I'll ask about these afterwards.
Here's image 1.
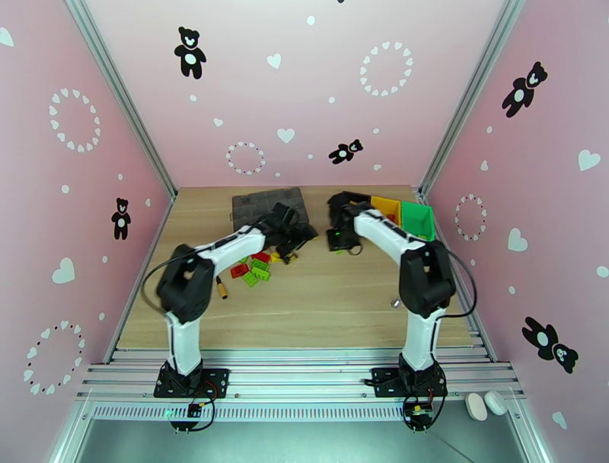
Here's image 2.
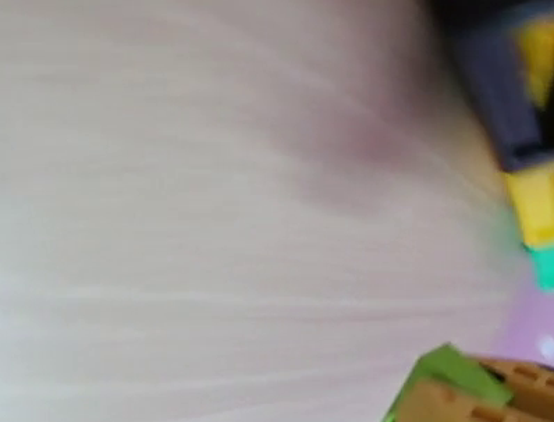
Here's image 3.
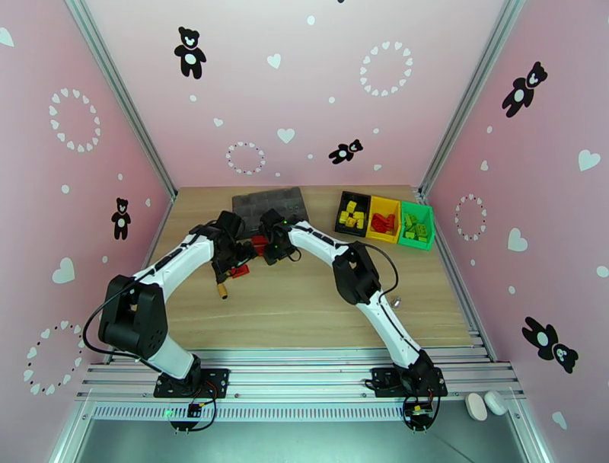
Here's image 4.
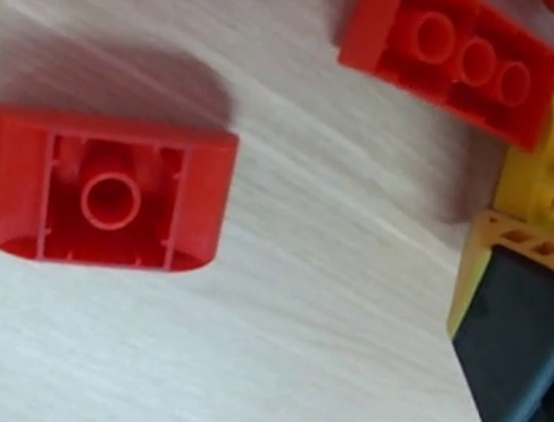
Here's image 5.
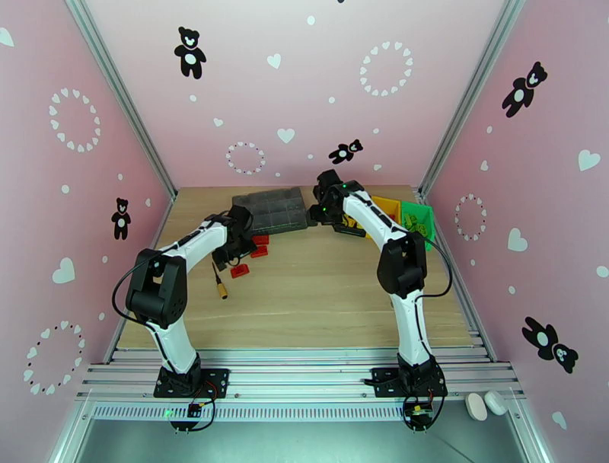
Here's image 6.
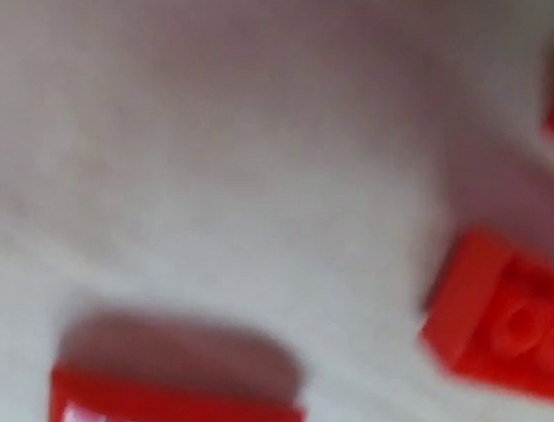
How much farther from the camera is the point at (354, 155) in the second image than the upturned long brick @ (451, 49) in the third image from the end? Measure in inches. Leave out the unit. 3.8
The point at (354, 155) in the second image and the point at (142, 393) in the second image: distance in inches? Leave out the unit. 4.9
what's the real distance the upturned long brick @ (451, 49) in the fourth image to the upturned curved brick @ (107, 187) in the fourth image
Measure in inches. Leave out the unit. 3.6
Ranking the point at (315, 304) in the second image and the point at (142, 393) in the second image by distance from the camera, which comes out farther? point at (315, 304) in the second image
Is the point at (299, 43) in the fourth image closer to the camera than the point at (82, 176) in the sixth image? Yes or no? no
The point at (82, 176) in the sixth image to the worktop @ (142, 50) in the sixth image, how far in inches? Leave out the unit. 1.2
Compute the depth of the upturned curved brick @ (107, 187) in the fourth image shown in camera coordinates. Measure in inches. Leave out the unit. 5.1
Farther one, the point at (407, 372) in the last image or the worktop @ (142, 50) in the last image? point at (407, 372) in the last image
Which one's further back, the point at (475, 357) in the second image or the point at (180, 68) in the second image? point at (475, 357) in the second image
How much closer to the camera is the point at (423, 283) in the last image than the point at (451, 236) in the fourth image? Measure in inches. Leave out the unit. 2.0
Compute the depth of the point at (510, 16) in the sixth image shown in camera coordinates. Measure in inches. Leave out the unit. 5.0
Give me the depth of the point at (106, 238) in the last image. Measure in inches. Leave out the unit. 5.1
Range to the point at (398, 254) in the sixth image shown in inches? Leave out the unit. 5.5
